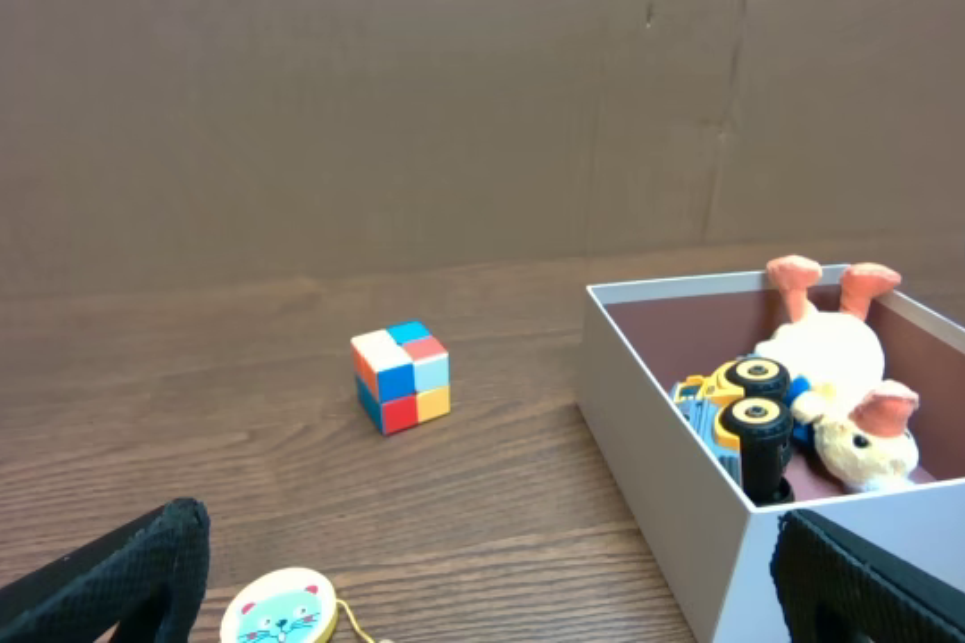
**Question:** Which border of the frame, right or left, lies nearest the plush duck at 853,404?
[1] left
[2] right
**Answer:** 2

**Question:** After exchanging the two side halves of this picture, would the right half contain the plush duck?
[1] yes
[2] no
**Answer:** 2

**Question:** After a horizontal flip of this photo, the cube at 399,354 would be on which side of the gripper: right or left?
[1] right
[2] left
**Answer:** 1

